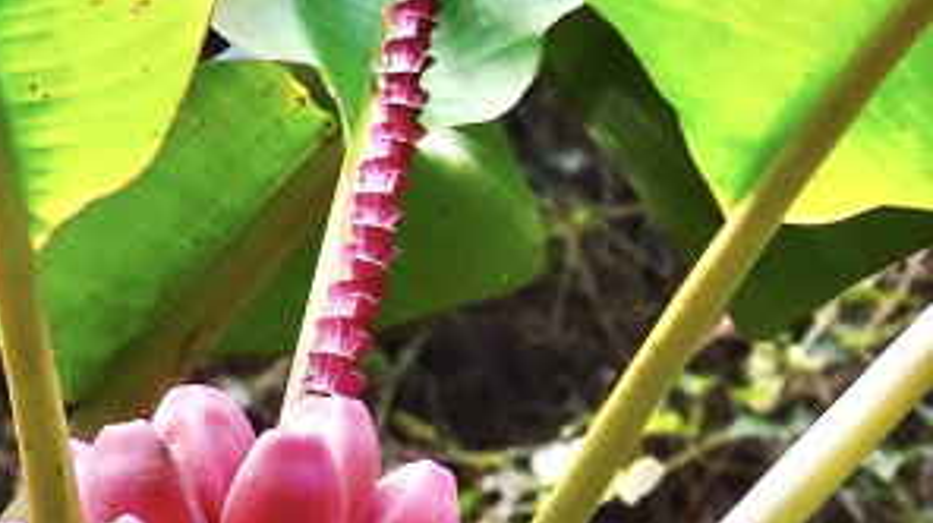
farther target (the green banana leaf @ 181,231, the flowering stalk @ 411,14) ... the green banana leaf
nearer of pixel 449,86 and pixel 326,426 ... pixel 326,426
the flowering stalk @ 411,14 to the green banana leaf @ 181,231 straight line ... 304 millimetres
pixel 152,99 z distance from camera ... 1011 millimetres
